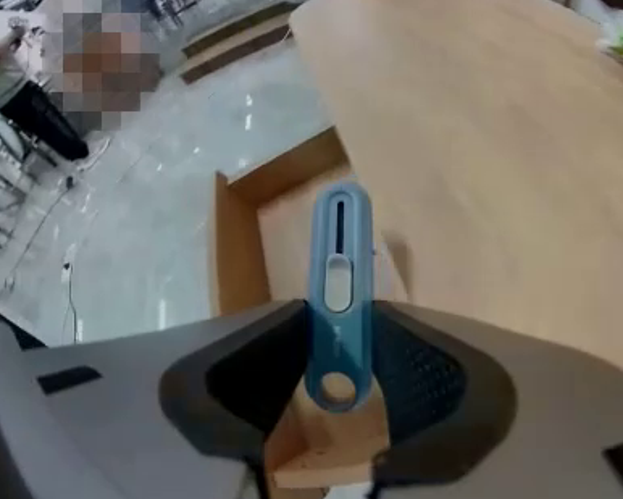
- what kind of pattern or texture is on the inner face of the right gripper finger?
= small raised dots
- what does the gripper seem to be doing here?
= moving a blue cutter over an open drawer
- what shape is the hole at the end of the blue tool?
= The hole is round.
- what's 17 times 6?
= 17 times 6 is 102.
- what's the real distance the cutter at column 339, row 278 to the drawer at column 268, row 220
Report lengths in inches. A rough figure will do. Leave out the unit.
= 11
- Which is closer to the camera if you compare the drawer at column 268, row 220 and pixel column 228, row 141?
= drawer at column 268, row 220
